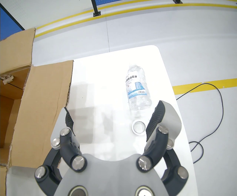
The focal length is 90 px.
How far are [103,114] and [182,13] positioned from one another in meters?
2.15

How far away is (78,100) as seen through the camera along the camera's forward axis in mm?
354

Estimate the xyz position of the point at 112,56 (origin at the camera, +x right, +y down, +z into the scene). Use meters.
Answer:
(-0.018, -0.200, 0.394)

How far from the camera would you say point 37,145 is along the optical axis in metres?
0.17

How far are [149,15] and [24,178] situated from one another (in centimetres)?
219.2

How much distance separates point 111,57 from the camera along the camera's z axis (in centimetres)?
39.2

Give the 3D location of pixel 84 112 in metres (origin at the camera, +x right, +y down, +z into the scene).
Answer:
(-0.122, 0.045, 0.336)

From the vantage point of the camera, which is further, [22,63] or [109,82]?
[109,82]

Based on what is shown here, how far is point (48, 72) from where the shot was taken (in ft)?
0.67

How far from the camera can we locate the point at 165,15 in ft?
4.34

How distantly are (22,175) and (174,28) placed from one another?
6.625 ft

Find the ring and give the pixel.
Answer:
[138, 127]

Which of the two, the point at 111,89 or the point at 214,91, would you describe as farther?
the point at 214,91

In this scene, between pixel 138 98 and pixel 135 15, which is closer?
pixel 138 98

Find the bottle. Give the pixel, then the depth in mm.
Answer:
(137, 89), 264 mm

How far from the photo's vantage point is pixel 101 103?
0.34m

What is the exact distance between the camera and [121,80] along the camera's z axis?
35.2 centimetres

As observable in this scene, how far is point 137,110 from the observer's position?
306mm

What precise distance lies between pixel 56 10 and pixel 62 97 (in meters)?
2.22
